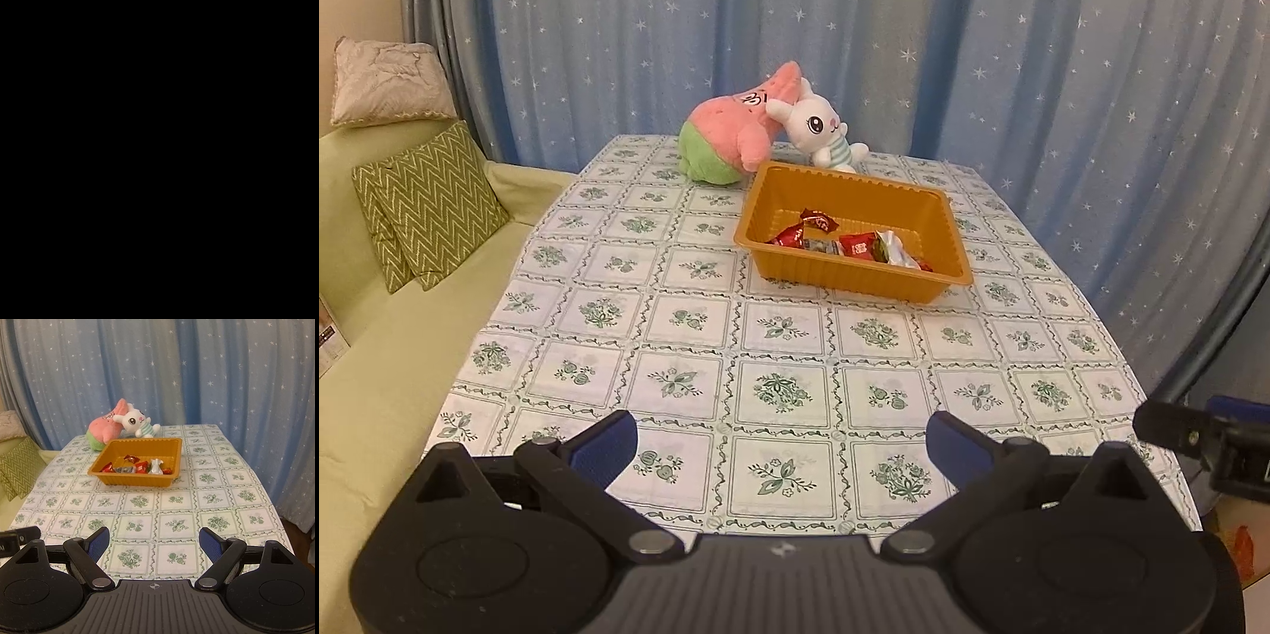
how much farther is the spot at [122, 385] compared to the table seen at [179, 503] 449 mm
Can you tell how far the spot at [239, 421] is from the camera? 901 mm
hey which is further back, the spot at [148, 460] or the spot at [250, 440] the spot at [250, 440]
